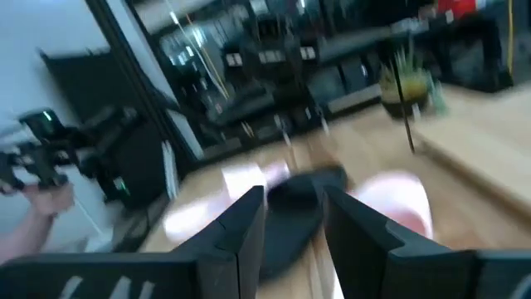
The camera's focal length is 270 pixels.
- Going 5 in along the direction the fingers point: short of the black slide at column 294, row 218 still?
A) Yes
B) No
- A
